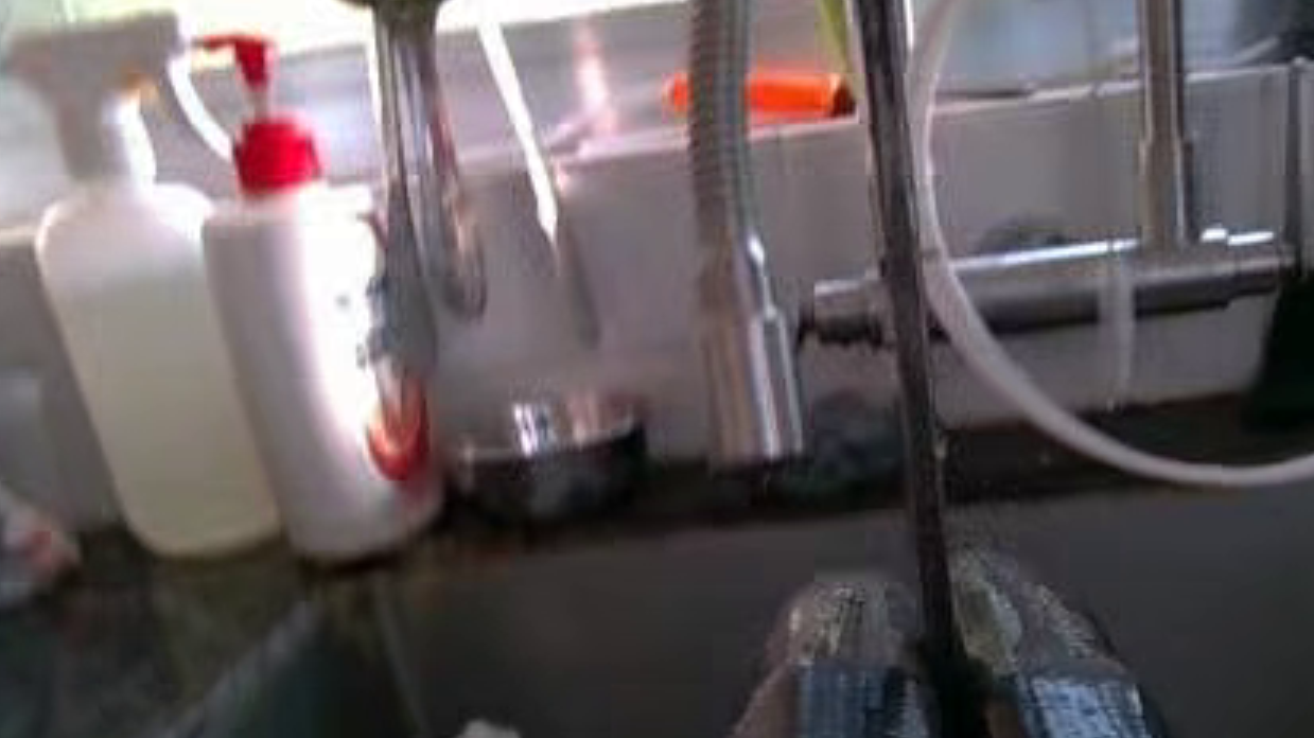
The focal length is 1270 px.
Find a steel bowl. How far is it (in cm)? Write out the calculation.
Location: (542, 459)
Edges: (450, 458), (644, 458)
Size in pixels = 644 - 450 = 194 px
Real size ≈ 7.7 cm
Distance from the camera = focal length · real size / size in pixels = 1270 · 7.7 / 194 = 50.4 cm
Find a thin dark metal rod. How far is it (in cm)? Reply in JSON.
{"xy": [882, 77], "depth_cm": 8.6}
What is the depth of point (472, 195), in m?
0.49
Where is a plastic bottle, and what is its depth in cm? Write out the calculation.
Location: (119, 243)
Edges: (85, 29), (191, 556)
Size in pixels = √((191 - 85)² + (556 - 29)²) = 538 px
Real size ≈ 20.0 cm
Distance from the camera = focal length · real size / size in pixels = 1270 · 20.0 / 538 = 47.2 cm
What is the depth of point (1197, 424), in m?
0.50
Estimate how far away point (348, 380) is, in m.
0.46
